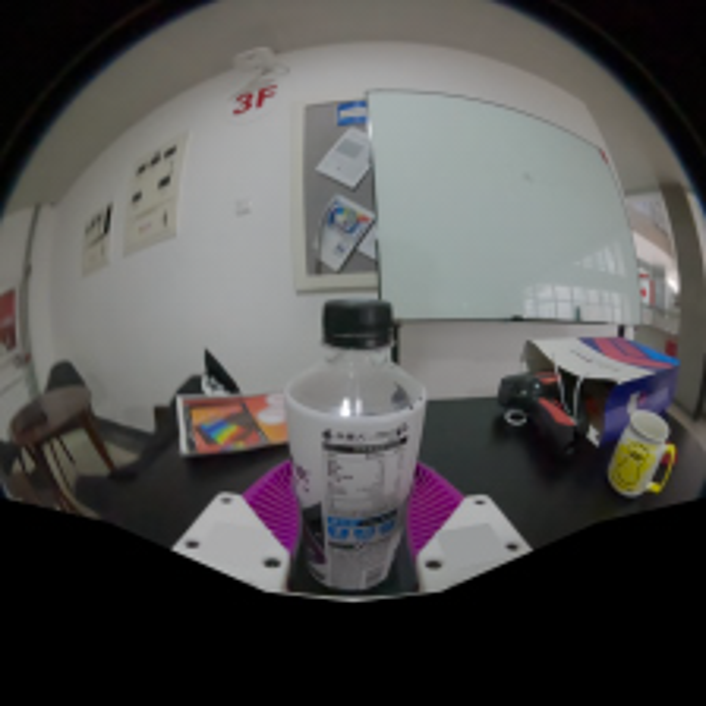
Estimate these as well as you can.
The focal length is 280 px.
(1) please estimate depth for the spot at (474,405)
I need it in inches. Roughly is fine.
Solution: 18 in
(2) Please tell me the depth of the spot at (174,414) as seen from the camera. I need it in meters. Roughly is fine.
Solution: 0.59 m
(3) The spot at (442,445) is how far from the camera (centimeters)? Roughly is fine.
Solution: 35 cm
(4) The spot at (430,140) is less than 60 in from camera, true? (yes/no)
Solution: yes
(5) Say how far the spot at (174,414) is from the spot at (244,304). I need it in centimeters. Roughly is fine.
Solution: 79 cm
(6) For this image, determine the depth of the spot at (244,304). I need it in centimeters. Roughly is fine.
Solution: 126 cm
